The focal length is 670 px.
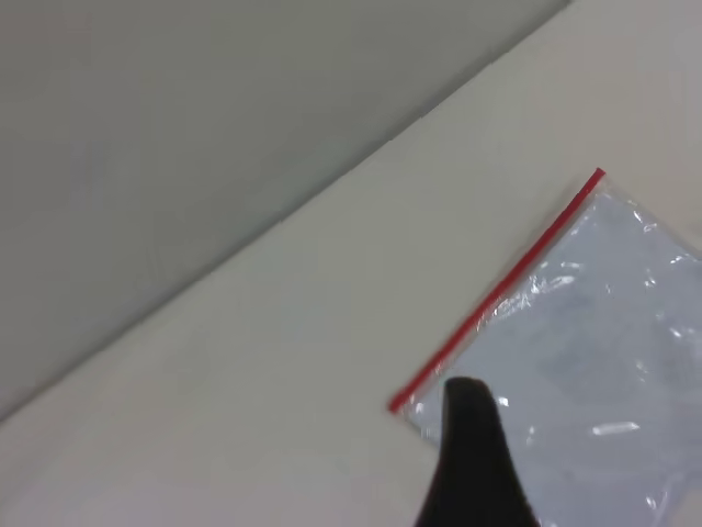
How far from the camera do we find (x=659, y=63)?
80.9cm

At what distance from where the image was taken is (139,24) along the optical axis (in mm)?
452

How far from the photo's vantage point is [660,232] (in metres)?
0.69

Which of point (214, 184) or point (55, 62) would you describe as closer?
point (55, 62)

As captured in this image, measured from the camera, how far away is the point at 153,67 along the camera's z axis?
0.48 meters

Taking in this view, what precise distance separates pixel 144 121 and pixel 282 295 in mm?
241

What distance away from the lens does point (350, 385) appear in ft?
2.08

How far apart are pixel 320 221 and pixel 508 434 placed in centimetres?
29.7

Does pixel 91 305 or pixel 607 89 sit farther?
pixel 607 89

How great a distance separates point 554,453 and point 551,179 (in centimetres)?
30.1

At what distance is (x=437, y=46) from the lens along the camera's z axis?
72.1 centimetres

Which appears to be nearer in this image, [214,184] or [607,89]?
[214,184]

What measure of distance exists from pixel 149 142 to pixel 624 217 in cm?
47.5

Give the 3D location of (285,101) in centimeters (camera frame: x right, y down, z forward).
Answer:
(-6.6, -15.4, 61.0)

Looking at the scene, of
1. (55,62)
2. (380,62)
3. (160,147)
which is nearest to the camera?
(55,62)

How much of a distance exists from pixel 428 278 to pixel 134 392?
1.015 feet

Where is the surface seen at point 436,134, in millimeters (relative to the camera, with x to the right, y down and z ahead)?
(90, -159, 781)

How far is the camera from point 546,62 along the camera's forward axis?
2.705 feet

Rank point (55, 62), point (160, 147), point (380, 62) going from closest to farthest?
point (55, 62) → point (160, 147) → point (380, 62)

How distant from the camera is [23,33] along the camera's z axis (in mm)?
401

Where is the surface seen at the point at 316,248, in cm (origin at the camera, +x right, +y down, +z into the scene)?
(-4.5, -2.5, 71.6)

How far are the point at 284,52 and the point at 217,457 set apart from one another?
1.186 ft

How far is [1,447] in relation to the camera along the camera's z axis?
63.5 cm
